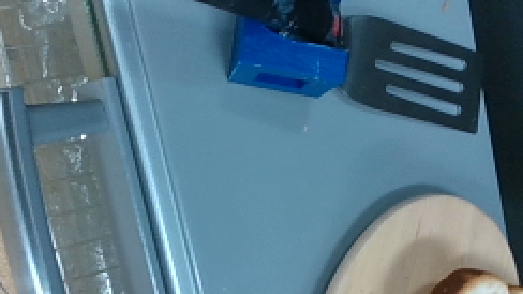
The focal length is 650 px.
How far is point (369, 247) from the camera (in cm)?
28.7
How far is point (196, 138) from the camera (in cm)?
26.8
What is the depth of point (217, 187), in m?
0.272
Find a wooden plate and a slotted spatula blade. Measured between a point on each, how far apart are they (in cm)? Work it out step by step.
Wooden plate: at (429, 237), depth ≈ 30.2 cm
Slotted spatula blade: at (408, 71), depth ≈ 31.5 cm
Offset in the image plane ≈ 7.9 cm
Depth offset = 31.5 - 30.2 = 1.3 cm
Total distance = sqrt(offset in the image plane^2 + depth offset^2) = sqrt(7.9^2 + 1.3^2) = 8.0 cm
